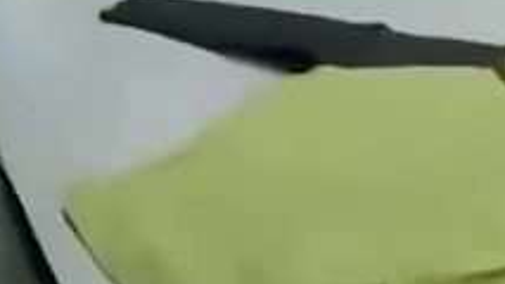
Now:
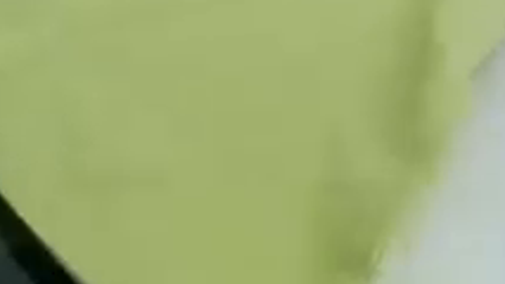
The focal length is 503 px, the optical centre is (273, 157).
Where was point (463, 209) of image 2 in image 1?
out of view
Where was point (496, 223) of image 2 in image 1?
out of view
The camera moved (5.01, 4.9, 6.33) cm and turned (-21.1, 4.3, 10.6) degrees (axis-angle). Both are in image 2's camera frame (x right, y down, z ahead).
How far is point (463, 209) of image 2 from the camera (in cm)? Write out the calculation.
Match in image 1: out of view, so can't triangulate
Depth by eye ≈ 16.0 cm
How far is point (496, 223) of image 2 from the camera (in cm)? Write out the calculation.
Match in image 1: out of view, so can't triangulate
Depth by eye ≈ 15.6 cm
